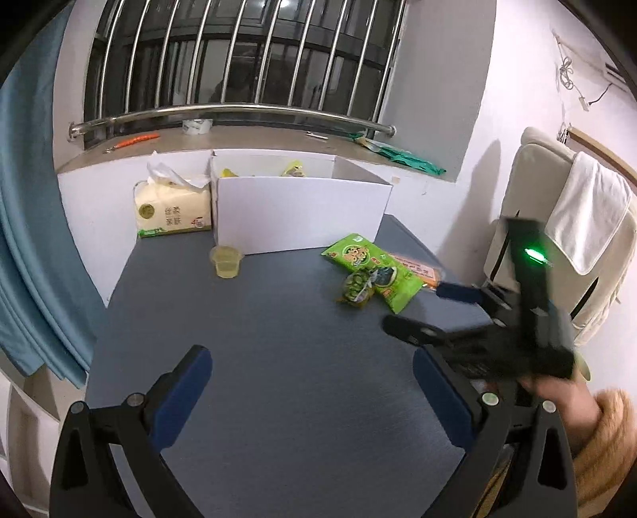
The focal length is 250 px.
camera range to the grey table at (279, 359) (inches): 9.2
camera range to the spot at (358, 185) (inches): 14.1
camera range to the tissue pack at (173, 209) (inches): 13.2
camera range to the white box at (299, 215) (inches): 13.8
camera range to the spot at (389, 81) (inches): 33.6
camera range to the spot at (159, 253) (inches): 12.6
